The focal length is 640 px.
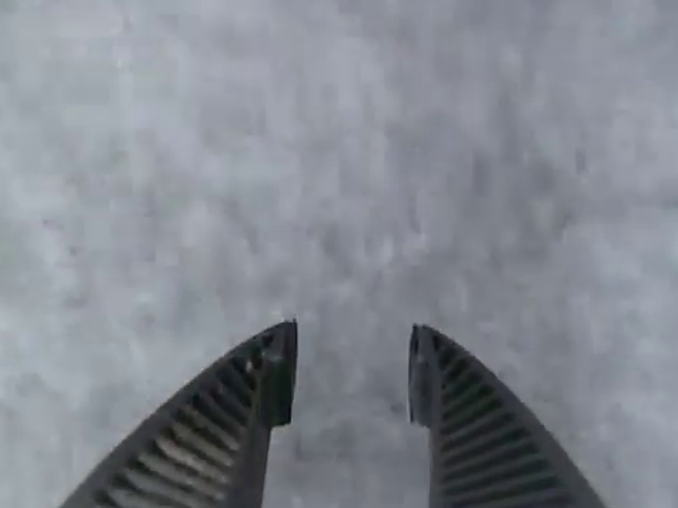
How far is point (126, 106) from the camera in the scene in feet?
0.476

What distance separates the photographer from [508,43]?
151 millimetres

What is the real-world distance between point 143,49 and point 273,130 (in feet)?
0.112

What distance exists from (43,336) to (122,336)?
0.016 meters

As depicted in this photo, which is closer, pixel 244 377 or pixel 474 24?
pixel 244 377

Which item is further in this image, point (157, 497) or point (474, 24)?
point (474, 24)

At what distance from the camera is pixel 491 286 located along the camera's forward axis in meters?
0.144

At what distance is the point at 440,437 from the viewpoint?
0.100m

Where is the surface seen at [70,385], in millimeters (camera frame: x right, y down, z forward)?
(-55, 27, 138)

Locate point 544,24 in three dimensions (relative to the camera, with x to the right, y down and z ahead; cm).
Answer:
(4.9, -5.5, 15.2)

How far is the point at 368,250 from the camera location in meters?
0.144

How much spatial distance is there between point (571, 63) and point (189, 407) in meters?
0.116

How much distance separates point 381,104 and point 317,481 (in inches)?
3.33

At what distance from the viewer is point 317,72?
5.83 inches

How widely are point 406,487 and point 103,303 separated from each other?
0.248ft

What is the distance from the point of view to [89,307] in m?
0.140

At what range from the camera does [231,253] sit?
142mm

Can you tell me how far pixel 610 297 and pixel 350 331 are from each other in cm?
6.0

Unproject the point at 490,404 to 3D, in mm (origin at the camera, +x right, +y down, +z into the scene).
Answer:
(25, 25, 105)

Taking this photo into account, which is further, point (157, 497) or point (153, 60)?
point (153, 60)

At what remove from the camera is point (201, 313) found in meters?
0.140
